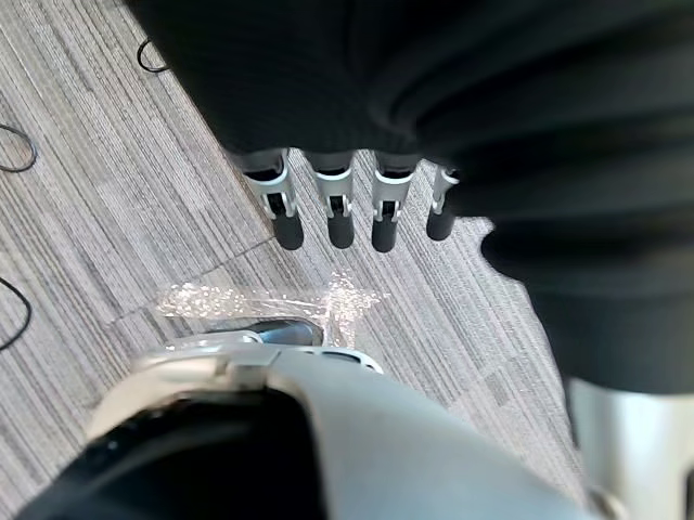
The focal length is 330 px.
Looking through the camera, the point at (424, 452) is about 4 inches away.
The actual distance between the point at (137, 470) and the point at (466, 462) is close to 4 inches.
Measured in 3D, the distance from the point at (84, 367) to the point at (424, 452) is 25 inches.
The point at (84, 367) has a depth from the camera of 21 inches.
